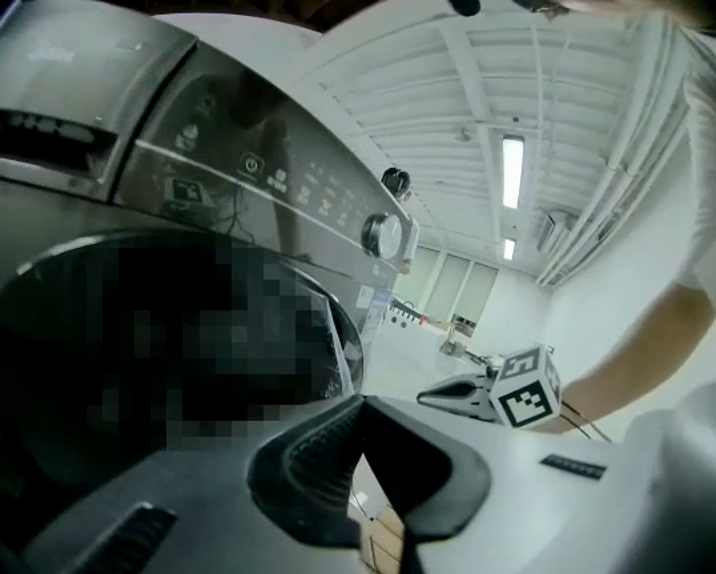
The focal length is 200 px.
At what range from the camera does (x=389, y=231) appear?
0.278 meters

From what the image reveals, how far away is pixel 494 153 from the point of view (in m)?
1.665

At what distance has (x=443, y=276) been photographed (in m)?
5.764

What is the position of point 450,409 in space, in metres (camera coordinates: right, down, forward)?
(0.129, 0.170, 0.237)

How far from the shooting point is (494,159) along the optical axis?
173.6 centimetres

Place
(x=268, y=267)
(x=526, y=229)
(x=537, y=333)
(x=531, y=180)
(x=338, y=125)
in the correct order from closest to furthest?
(x=268, y=267) → (x=531, y=180) → (x=338, y=125) → (x=526, y=229) → (x=537, y=333)

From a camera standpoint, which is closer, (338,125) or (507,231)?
(338,125)

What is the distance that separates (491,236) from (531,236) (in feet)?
2.885

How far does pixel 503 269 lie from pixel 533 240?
1.913 metres

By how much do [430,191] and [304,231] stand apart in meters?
3.892

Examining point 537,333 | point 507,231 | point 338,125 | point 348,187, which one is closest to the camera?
point 348,187

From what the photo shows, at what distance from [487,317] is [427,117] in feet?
16.111

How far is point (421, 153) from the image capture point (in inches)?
98.51

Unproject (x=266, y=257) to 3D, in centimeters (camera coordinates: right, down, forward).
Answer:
(-7.8, -2.6, 16.4)

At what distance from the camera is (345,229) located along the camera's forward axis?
23.2 centimetres

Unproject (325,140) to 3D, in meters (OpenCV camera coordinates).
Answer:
(-0.032, -0.144, 0.174)

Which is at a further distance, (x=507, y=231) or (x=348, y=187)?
(x=507, y=231)

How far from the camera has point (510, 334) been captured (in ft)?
14.648

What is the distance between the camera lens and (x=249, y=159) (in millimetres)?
131

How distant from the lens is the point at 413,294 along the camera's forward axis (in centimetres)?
610.2

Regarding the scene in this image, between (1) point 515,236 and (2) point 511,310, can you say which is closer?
(1) point 515,236

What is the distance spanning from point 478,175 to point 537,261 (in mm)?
3076

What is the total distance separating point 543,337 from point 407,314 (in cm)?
402.6
